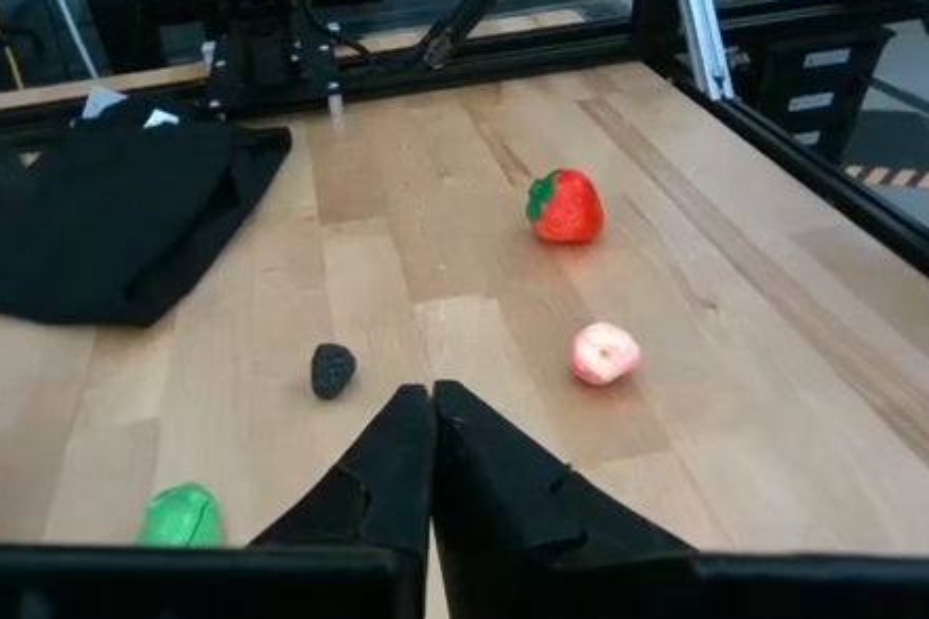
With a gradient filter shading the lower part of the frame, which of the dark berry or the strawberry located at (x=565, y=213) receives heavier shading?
the dark berry

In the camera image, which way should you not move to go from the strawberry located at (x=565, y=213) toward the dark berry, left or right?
right

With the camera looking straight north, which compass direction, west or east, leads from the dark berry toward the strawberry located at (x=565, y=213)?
east

